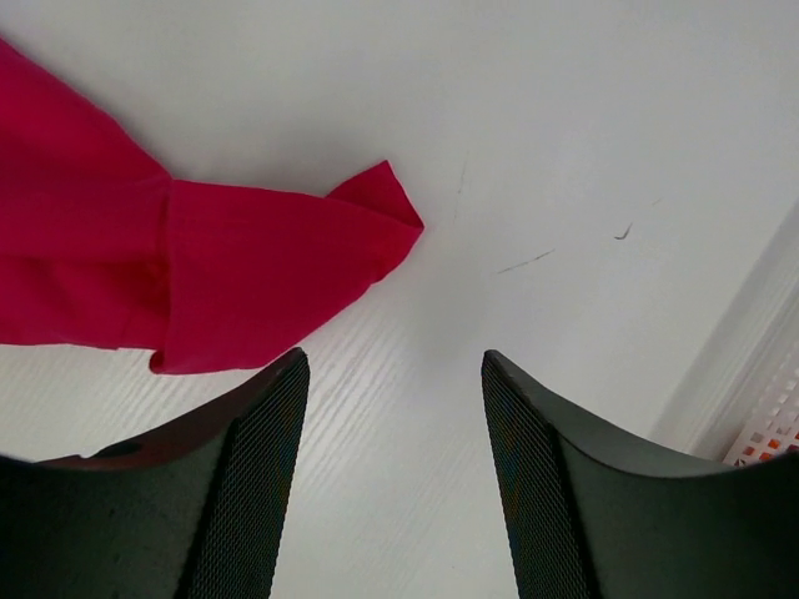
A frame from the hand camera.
Operator: How far must you still advance to be level with the crimson cloth at (122, 255)? No need to be exact. Tell me briefly.
Robot: About 54 mm, forward only.
Operator: Find the left/right offset of the crimson cloth at (122, 255) relative to the tips of the gripper. No need to be exact. Tell me briefly.
Robot: For the crimson cloth at (122, 255): 108 mm left.
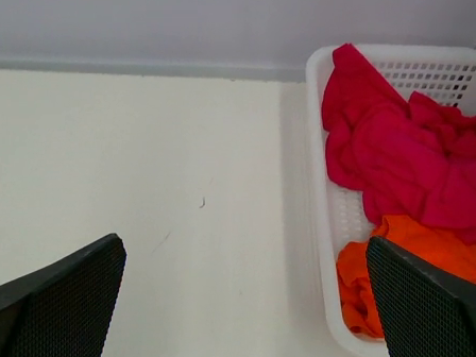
Operator: How far must you still advance to be level with the crimson cloth at (424, 160)? No need to be exact. Tell me briefly.
Robot: About 243 mm, forward only.
Operator: Find the left/right offset of the crimson cloth at (424, 160) relative to the tips of the gripper. No need to be exact. Tell me briefly.
Robot: For the crimson cloth at (424, 160): 196 mm right.
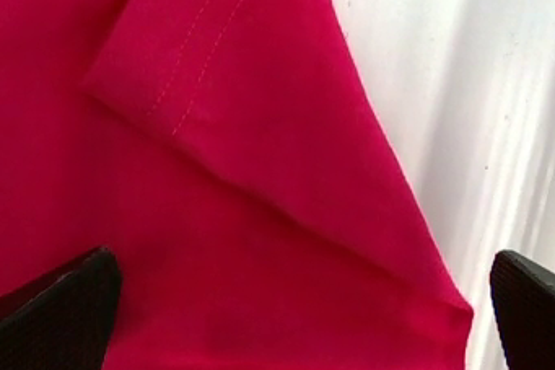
Operator: How far must you still advance to be level with the cloth at (69, 44)? No need to be exact. Tell me briefly.
Robot: About 32 mm, forward only.
Operator: Find the left/right offset of the cloth at (69, 44) relative to the tips of the gripper. No need to be exact. Tell me briefly.
Robot: For the cloth at (69, 44): 52 mm left.
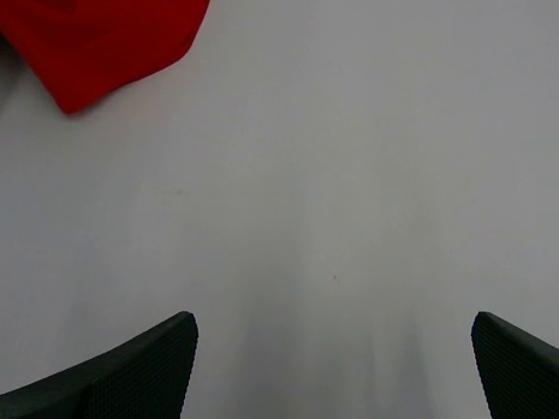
Operator: How far must you still advance to be level with the crimson cloth at (91, 37)? No need to be exact. Tell me briefly.
Robot: About 143 mm, forward only.
Operator: Find the left/right offset of the crimson cloth at (91, 37) relative to the tips of the gripper. No need to be exact. Tell me briefly.
Robot: For the crimson cloth at (91, 37): 114 mm left.
